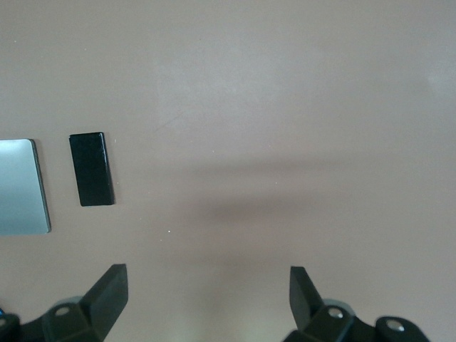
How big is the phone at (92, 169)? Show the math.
Physical size: about 15.7 cm
Endpoints: (86, 133), (98, 205)
Apparent size = sqrt((98 - 86)^2 + (205 - 133)^2) = 73 px
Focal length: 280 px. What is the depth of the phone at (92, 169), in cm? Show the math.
Distance from the camera = focal length * physical size / apparent size = 280 * 15.7 / 73 = 60.2 cm
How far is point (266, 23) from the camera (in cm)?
53.0
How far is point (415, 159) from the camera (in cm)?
57.3
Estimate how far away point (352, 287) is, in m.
0.63
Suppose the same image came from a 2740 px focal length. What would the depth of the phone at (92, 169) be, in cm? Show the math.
Distance from the camera = focal length * physical size / apparent size = 2740 * 15.7 / 73 = 589.3 cm
